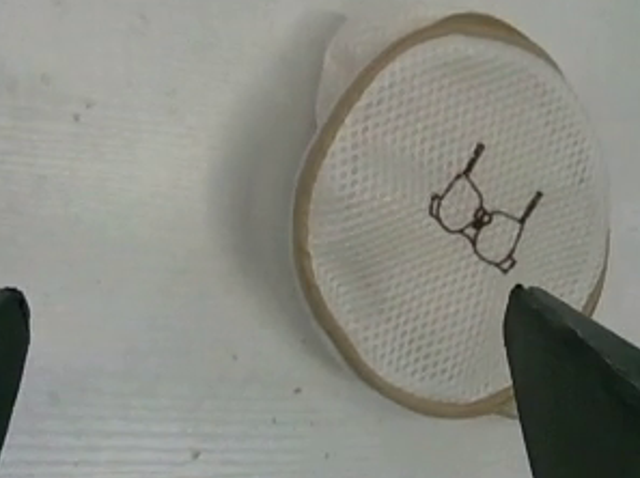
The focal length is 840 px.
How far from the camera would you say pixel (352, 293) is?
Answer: 33 cm
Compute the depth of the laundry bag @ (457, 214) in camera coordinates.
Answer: 35 cm
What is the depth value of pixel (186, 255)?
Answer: 34 cm
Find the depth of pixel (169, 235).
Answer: 33 cm
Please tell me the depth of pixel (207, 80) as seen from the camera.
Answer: 34 cm
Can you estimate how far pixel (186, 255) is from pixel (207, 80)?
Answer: 7 cm
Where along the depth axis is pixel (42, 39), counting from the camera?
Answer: 31 cm
